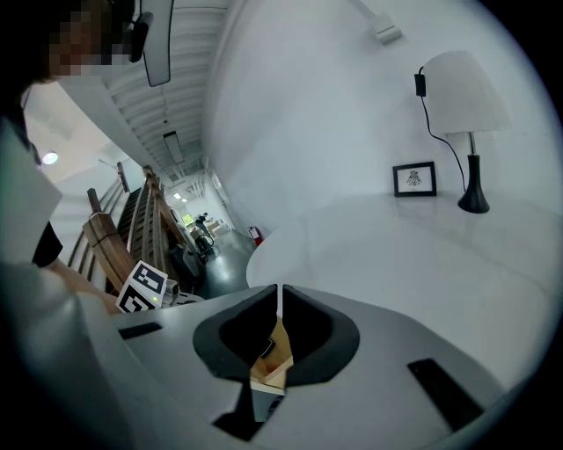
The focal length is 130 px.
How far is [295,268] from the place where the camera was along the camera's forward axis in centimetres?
31.9

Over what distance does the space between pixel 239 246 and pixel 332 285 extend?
2811mm

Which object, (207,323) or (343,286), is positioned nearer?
(207,323)

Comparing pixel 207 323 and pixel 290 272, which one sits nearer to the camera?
pixel 207 323

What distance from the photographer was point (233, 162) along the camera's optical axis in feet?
5.197

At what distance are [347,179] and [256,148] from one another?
0.819 meters

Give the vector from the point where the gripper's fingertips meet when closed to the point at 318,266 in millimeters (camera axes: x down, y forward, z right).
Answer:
(51, 184, 92)

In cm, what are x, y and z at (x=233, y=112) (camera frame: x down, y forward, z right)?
(-104.3, 101.8, -45.0)

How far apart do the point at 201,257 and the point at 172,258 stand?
3.937 ft

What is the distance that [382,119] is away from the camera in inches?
13.07

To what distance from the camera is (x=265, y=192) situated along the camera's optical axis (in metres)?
1.304

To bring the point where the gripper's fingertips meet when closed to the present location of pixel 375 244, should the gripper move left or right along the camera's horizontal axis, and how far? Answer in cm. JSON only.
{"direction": "right", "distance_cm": 22.4}

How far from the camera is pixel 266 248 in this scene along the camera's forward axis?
0.486 meters

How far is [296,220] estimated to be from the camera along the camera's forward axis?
2.062 ft

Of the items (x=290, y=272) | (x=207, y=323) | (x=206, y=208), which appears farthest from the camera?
(x=206, y=208)

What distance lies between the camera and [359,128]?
0.417 metres

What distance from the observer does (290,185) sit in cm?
95.0

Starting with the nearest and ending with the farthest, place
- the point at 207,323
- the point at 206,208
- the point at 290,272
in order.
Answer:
1. the point at 207,323
2. the point at 290,272
3. the point at 206,208

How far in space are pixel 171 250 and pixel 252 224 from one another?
1358mm

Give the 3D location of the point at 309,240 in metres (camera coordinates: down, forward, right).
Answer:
(0.060, 0.413, 0.090)

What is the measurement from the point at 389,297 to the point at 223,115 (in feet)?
6.127

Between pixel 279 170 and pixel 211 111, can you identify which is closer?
pixel 279 170

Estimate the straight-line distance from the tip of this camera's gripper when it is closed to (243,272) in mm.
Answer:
1953

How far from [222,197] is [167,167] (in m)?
1.685

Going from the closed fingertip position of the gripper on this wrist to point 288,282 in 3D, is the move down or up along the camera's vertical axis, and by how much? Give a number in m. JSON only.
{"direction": "down", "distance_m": 0.084}

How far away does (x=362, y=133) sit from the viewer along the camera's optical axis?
0.417m

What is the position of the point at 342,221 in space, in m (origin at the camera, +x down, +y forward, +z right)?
(0.002, 0.425, 0.209)
